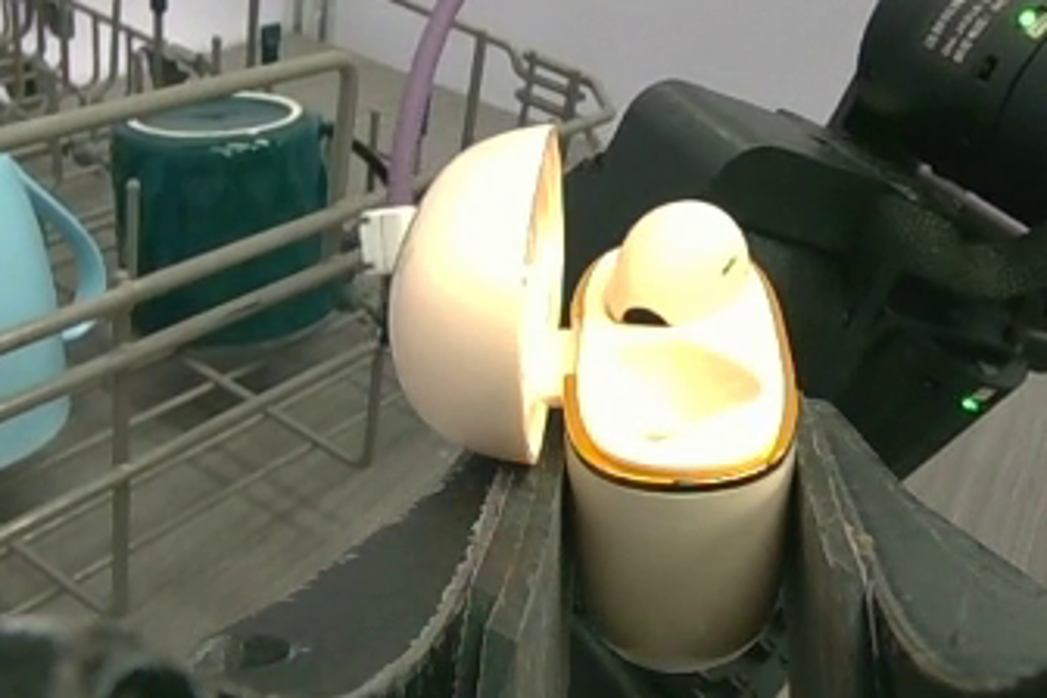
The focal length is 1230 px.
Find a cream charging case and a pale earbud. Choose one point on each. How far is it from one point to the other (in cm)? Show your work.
Cream charging case: pixel (680, 406), depth ≈ 11.3 cm
Pale earbud: pixel (687, 266), depth ≈ 12.8 cm
Difference across the image ≈ 1.3 cm
Depth difference = 12.8 - 11.3 = 1.5 cm
Distance = √(difference across the image² + depth difference²) = √(1.3² + 1.5²) = 2.0 cm
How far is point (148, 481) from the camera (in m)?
0.478
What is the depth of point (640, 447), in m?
0.109
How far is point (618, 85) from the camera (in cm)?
90.7
